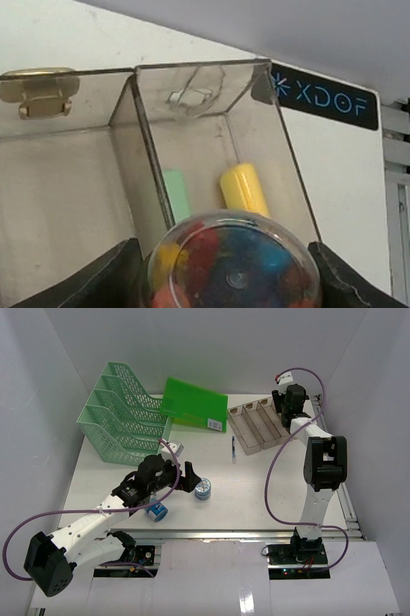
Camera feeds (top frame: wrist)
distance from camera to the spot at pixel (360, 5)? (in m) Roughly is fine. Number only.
0.31

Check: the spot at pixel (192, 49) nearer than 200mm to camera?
No.

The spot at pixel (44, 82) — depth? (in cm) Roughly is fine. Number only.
24

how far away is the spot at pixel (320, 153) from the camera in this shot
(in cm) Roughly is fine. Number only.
35

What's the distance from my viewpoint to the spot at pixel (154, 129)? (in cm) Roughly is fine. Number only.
30

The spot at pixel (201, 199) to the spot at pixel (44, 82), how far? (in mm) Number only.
113

